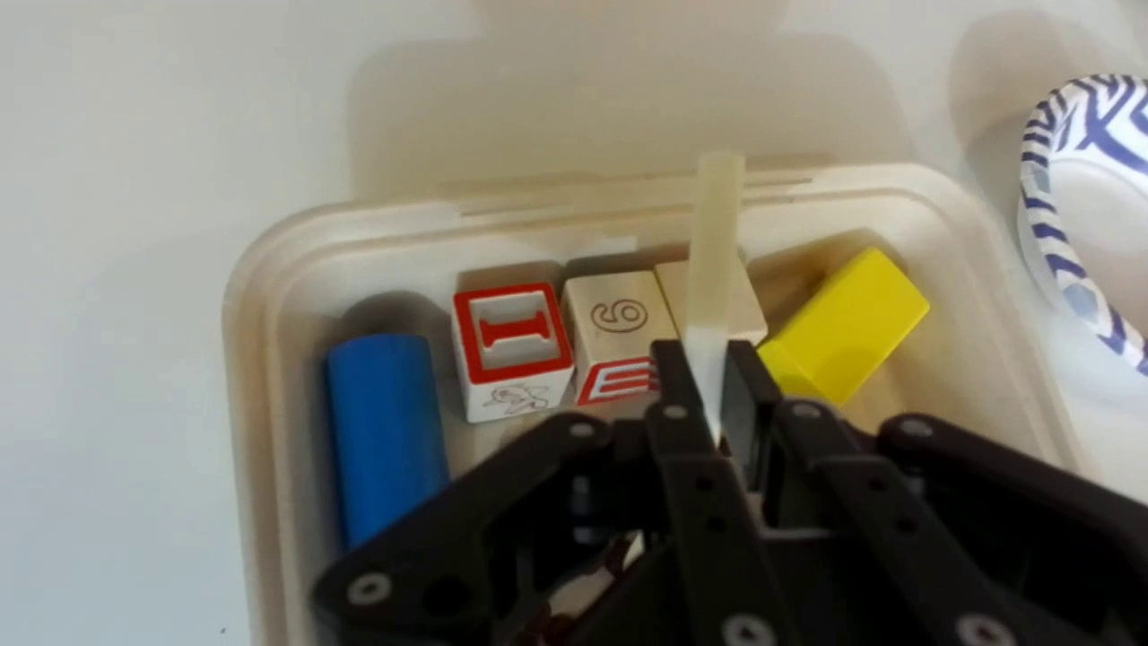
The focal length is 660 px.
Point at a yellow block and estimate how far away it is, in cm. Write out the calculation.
Location: (866, 308)
Edges: (810, 300), (877, 367)
Size in pixels = √((877 − 810)² + (367 − 300)²) = 95 px
Real size ≈ 3.3 cm
Depth = focal length × real size / size in pixels = 660 × 3.3 / 95 = 22.9 cm
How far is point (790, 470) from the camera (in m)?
0.118
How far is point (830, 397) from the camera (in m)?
0.227
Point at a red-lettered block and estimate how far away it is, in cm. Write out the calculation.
Location: (615, 310)
Edges: (573, 342), (673, 327)
Size in pixels = √((673 − 573)² + (342 − 327)²) = 101 px
Real size ≈ 3.6 cm
Depth = focal length × real size / size in pixels = 660 × 3.6 / 101 = 23.5 cm
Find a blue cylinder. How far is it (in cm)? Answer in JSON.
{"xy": [380, 375], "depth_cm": 18.5}
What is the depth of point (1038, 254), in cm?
26.2
